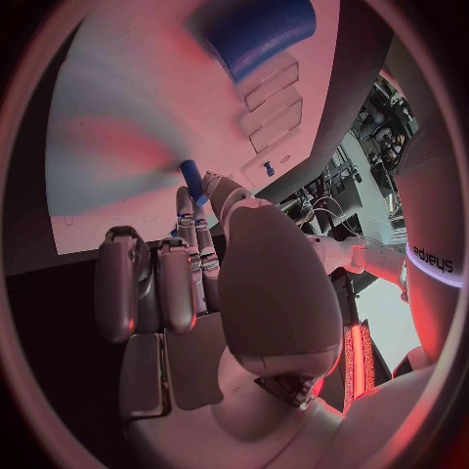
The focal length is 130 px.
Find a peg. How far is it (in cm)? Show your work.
Location: (192, 180)
Edges: (185, 160), (203, 205)
Size in pixels = sqrt((203 - 185)**2 + (205 - 160)**2) = 48 px
Physical size ~ 4.7 cm
Distance from the camera = focal length * physical size / size in pixels = 130 * 4.7 / 48 = 12.7 cm
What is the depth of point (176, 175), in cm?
14.7
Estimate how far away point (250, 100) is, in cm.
9.0
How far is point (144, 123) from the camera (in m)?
0.074
